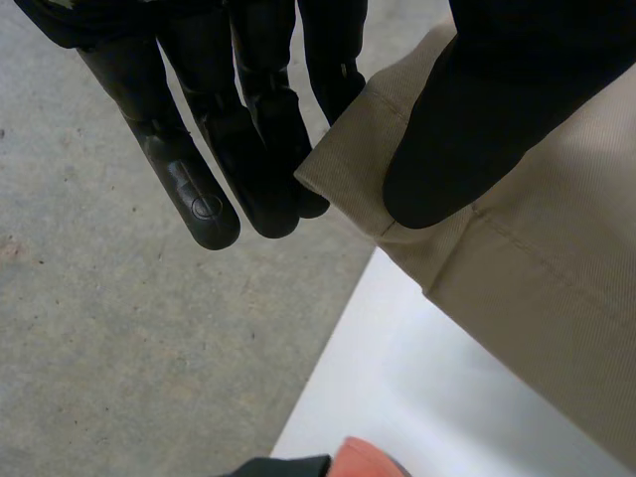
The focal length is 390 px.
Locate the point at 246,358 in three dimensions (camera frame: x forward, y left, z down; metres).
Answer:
(0.532, 0.098, 0.159)

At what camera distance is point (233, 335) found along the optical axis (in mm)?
528

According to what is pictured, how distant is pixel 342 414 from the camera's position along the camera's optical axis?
0.411 m

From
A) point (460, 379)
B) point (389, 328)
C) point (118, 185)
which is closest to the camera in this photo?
point (460, 379)

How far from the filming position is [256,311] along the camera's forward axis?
0.538 metres

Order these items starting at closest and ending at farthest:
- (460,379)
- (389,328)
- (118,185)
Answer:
1. (460,379)
2. (389,328)
3. (118,185)

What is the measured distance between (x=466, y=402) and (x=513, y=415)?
4.0cm

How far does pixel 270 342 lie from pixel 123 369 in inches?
7.41

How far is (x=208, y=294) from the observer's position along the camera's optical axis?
522 millimetres

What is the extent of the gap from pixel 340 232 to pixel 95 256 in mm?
326

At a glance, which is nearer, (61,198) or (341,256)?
(61,198)

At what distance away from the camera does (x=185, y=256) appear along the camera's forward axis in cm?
51.6

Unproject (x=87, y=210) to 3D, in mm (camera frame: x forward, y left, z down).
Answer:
(486, 290, -40)

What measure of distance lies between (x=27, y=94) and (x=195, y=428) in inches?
18.49

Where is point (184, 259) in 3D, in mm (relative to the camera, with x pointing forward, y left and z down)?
(515, 178, 24)

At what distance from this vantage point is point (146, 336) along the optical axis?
498 millimetres

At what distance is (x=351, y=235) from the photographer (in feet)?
1.912

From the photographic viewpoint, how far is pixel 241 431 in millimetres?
526

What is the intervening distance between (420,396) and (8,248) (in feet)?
1.604

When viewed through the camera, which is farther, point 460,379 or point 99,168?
point 99,168

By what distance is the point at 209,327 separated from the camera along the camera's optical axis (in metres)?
0.520

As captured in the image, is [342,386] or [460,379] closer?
[460,379]

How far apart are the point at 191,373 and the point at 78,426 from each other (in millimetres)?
143
